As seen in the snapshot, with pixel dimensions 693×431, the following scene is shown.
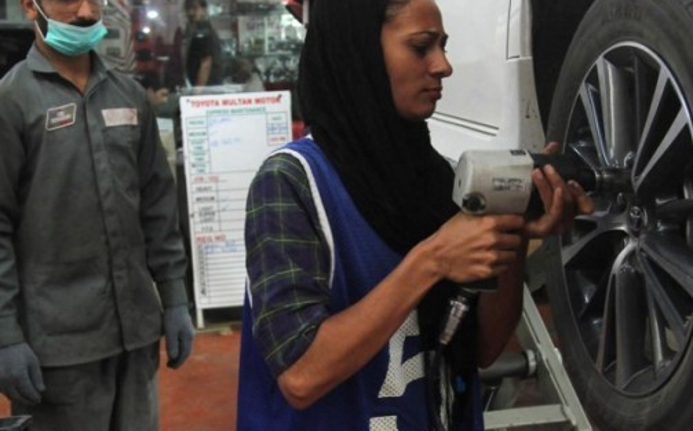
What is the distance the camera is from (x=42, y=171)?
91.9 inches

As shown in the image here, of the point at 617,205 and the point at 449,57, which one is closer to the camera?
the point at 617,205

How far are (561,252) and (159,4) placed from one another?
17.4 feet

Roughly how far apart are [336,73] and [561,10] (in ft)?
2.70

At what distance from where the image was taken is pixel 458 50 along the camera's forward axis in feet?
7.60

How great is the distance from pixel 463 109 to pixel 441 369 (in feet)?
3.57

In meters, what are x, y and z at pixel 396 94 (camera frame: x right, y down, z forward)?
(0.08, -0.18, 1.35)

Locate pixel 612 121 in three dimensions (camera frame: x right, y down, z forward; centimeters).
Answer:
(47, -17, 156)

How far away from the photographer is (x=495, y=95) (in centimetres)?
208

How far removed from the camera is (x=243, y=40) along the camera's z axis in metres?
6.66

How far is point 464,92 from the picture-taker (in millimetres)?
2332

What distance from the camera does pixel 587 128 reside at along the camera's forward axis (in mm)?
1679

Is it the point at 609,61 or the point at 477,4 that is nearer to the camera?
the point at 609,61

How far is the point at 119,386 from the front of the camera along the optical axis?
8.45 feet

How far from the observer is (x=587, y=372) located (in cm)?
169

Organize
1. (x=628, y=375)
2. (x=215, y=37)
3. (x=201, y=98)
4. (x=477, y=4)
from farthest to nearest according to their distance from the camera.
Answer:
(x=215, y=37) > (x=201, y=98) > (x=477, y=4) > (x=628, y=375)

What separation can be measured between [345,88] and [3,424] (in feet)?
2.66

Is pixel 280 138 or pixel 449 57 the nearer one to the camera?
pixel 449 57

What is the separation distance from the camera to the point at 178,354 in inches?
106

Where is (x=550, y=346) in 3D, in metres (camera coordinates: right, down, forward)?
(0.50, 0.32, 2.19)

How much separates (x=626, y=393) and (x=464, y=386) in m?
0.29

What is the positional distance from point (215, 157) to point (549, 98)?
3.30m

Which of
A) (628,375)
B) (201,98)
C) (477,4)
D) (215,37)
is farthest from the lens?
(215,37)
